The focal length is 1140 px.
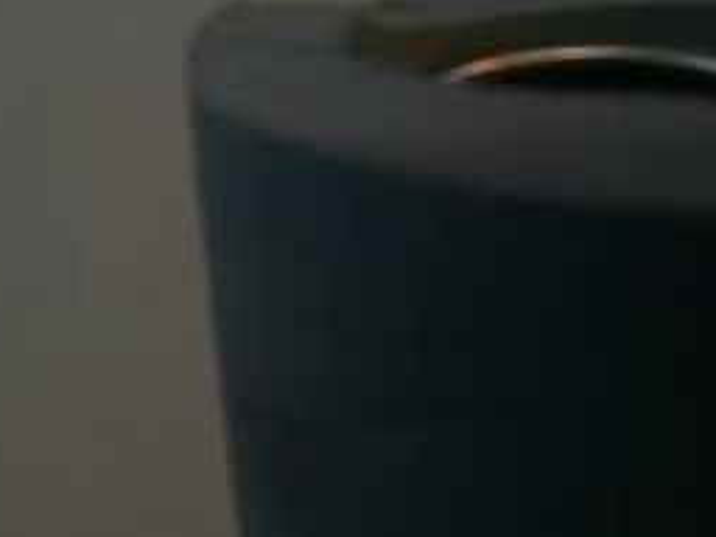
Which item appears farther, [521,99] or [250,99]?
[250,99]

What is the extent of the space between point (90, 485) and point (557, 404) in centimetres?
37.8

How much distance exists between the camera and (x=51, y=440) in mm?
456

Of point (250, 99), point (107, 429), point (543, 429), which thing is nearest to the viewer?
point (543, 429)

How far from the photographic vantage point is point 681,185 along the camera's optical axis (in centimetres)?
12.4

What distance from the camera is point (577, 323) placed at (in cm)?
12.8

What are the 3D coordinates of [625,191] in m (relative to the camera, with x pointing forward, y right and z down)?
(0.128, 0.031, -0.009)

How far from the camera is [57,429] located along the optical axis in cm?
45.5

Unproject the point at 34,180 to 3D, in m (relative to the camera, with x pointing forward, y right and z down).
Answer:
(0.414, -0.116, -0.032)

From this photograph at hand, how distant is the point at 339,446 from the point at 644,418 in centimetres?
6.1

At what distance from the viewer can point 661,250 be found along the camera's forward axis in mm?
125

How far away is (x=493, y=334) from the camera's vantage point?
13.3 centimetres

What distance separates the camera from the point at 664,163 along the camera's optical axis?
0.116 m

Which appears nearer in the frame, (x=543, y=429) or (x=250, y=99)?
(x=543, y=429)

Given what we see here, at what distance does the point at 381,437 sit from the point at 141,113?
0.290 m

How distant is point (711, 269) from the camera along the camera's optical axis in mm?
127

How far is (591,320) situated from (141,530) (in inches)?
15.35

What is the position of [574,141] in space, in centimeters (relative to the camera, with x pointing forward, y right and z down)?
(11.9, 2.3, -1.3)

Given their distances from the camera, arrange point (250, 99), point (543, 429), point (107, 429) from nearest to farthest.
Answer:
point (543, 429), point (250, 99), point (107, 429)

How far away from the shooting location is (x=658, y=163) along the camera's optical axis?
4.58 inches
